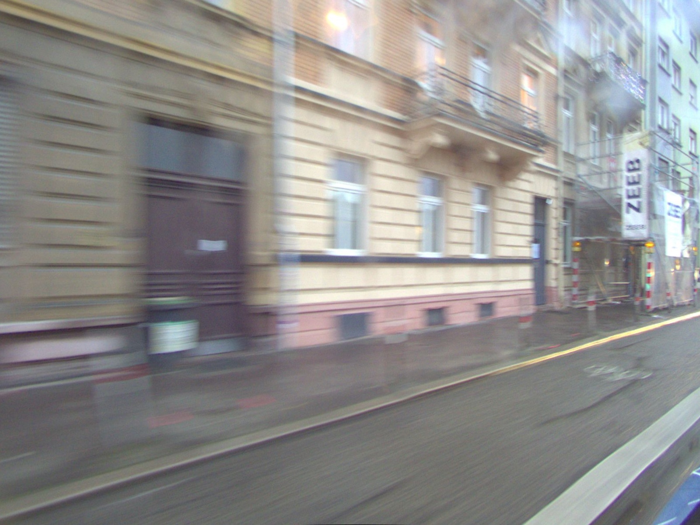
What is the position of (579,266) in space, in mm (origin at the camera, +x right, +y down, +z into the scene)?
(7423, 133, 13934)

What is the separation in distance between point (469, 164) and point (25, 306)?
8.72 metres

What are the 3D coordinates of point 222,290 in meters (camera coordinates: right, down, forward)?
(-1.99, 0.42, 6.84)

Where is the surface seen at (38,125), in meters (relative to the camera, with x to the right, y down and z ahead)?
(-3.63, -1.54, 5.12)

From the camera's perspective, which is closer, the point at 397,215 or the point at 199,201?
the point at 199,201

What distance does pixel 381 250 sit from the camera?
8669 mm

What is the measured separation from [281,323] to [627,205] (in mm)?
11372

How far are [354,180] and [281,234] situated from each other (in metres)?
2.31

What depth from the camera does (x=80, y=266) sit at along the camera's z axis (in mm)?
5424

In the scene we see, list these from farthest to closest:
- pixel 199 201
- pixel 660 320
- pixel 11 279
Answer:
pixel 660 320 → pixel 199 201 → pixel 11 279

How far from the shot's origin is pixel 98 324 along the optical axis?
5537 mm

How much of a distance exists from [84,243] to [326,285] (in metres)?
3.75

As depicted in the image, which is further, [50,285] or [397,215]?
[397,215]

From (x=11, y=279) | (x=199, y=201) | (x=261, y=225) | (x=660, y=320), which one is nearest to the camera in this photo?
(x=11, y=279)

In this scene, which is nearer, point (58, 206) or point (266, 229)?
point (58, 206)

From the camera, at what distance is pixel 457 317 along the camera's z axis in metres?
10.1

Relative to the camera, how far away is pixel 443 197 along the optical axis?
33.6 ft

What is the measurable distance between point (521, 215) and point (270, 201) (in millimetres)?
7883

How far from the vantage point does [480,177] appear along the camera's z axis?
10855 mm

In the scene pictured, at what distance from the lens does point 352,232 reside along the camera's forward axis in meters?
8.54

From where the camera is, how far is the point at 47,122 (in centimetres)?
518

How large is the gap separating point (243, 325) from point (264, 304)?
0.49 meters

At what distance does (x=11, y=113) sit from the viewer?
5.02m
